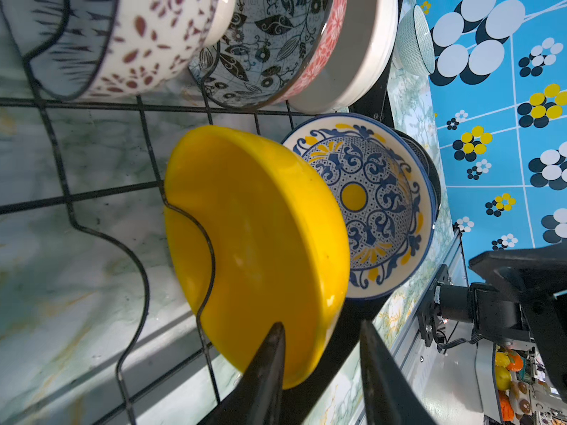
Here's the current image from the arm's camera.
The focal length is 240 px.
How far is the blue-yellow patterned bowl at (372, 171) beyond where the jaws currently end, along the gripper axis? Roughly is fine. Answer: 5 in.
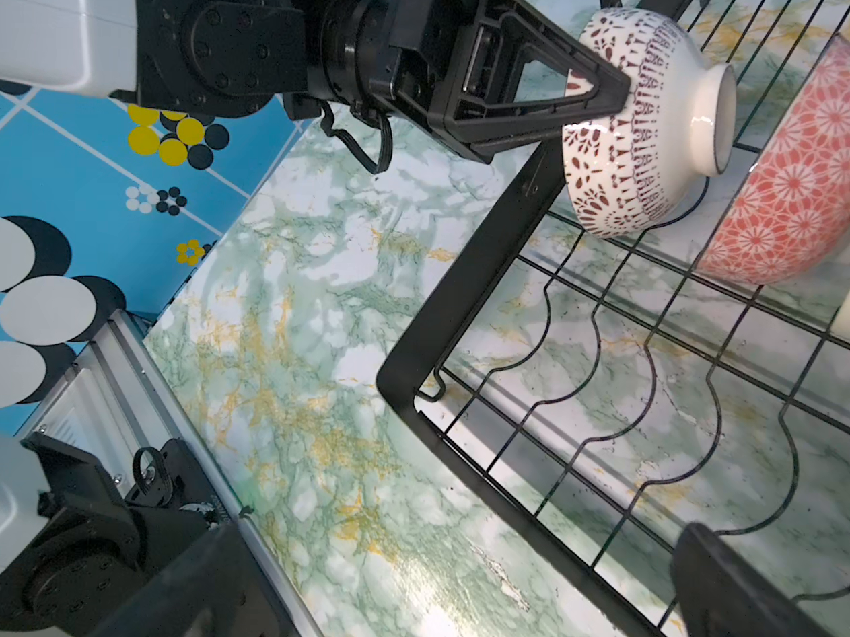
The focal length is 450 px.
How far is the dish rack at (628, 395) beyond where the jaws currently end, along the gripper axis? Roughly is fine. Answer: 6 in.
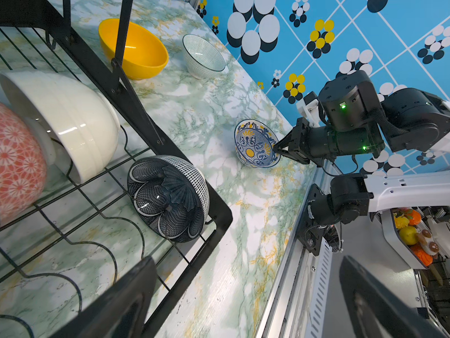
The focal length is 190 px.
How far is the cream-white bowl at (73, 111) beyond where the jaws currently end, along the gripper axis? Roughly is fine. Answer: 4 in.
